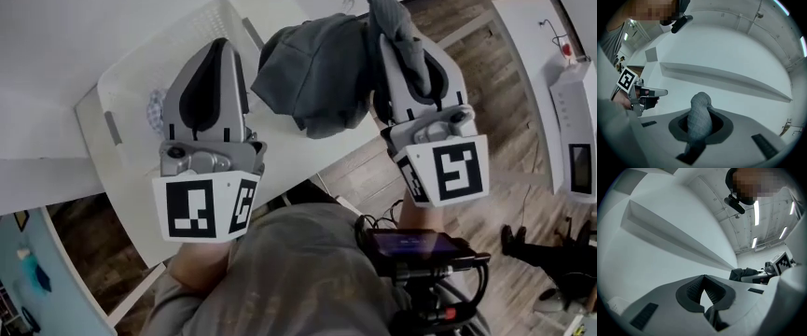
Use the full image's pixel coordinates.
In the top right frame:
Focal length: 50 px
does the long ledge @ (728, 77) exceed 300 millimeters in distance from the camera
Yes
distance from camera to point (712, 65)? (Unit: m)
Approx. 0.454 meters
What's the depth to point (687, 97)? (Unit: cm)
Approx. 54.2 centimeters
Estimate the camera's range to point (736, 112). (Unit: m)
Approx. 0.451 meters
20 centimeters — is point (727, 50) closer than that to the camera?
No
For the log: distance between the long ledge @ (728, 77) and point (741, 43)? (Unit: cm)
Approx. 64.9 centimeters
